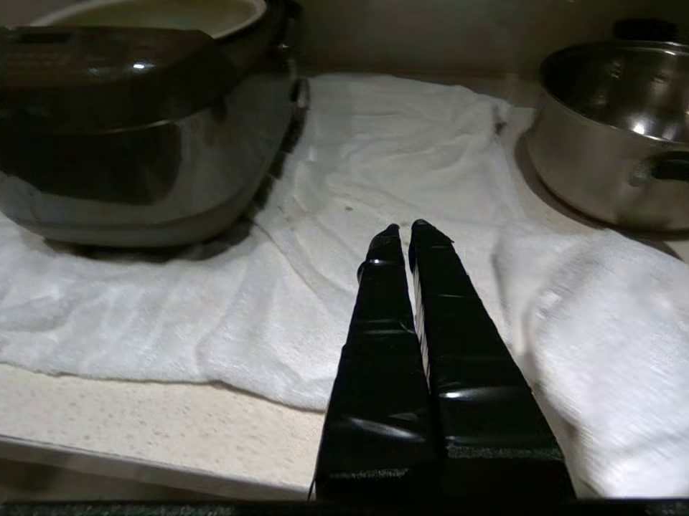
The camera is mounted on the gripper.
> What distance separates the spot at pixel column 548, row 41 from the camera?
0.634 m
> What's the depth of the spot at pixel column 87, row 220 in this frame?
0.417 m
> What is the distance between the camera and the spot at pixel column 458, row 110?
0.622 m
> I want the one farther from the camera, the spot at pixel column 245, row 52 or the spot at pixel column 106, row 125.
the spot at pixel column 245, row 52
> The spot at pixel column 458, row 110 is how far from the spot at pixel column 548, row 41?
0.170 m
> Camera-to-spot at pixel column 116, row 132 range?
0.351 m
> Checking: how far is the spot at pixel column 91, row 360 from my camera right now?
0.390 m
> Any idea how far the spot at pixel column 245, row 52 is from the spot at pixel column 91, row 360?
0.289 m
